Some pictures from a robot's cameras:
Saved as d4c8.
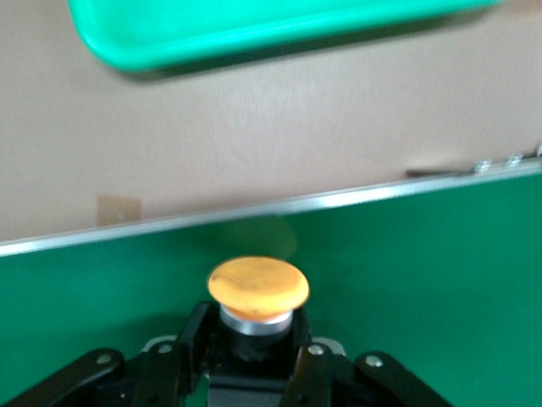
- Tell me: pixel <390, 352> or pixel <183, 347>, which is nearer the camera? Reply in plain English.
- Going with pixel <183, 347>.
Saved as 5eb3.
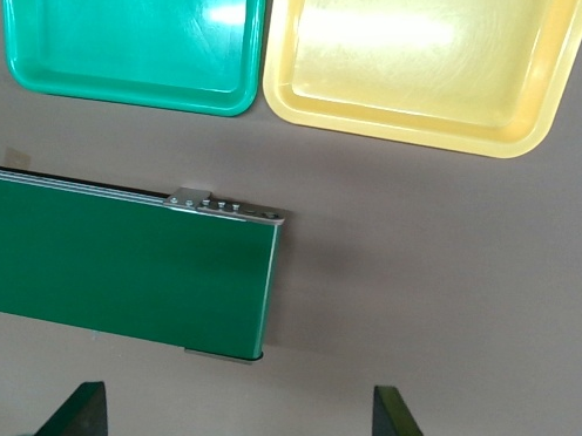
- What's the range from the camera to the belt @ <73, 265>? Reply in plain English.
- The belt @ <73, 265> sits about 45.0 cm away.
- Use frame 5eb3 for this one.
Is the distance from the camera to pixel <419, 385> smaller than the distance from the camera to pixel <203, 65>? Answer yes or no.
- No.
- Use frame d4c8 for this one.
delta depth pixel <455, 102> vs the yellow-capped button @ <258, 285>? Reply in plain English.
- 8.1 cm behind.
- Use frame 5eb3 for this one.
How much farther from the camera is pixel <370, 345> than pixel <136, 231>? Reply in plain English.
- 9.3 cm, approximately.
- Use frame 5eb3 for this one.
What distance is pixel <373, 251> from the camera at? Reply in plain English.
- It's 49.3 cm away.
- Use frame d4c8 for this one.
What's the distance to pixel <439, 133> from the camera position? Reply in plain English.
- Approximately 20.9 cm.
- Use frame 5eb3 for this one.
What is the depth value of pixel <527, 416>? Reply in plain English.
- Close to 53.9 cm.
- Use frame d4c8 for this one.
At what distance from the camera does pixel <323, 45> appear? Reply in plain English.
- 20.1 cm.
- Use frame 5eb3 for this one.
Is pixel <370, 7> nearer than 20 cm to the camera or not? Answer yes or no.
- No.
